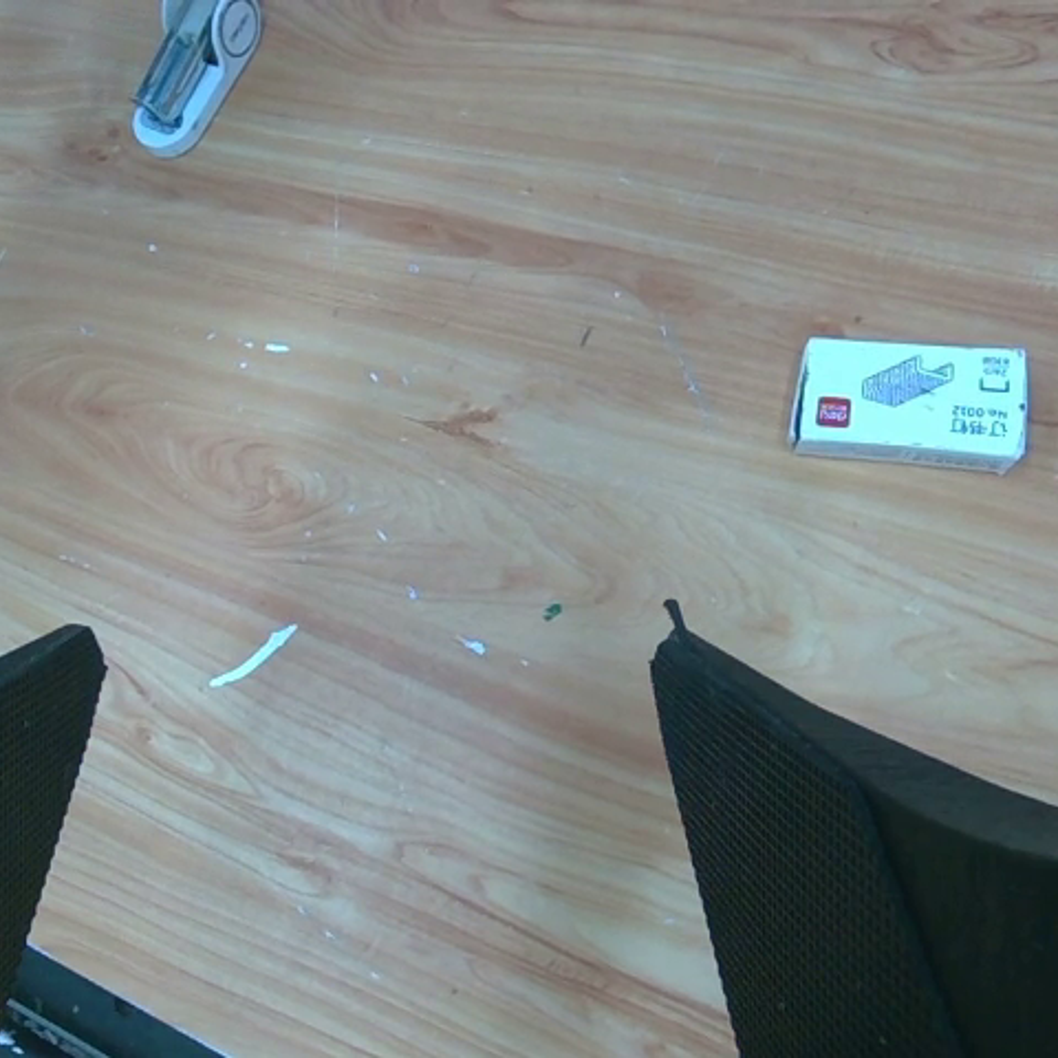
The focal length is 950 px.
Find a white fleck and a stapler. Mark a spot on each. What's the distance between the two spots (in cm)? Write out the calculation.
White fleck: at (278, 638), depth ≈ 30.2 cm
Stapler: at (181, 111), depth ≈ 35.5 cm
Difference in the image plane ≈ 19.6 cm
Depth difference = 35.5 − 30.2 = 5.3 cm
Total distance = √(difference in the image plane² + depth difference²) = √(19.6² + 5.3²) = 20.3 cm
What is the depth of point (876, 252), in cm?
28.2
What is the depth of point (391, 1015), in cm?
26.5
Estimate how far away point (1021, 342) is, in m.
0.265
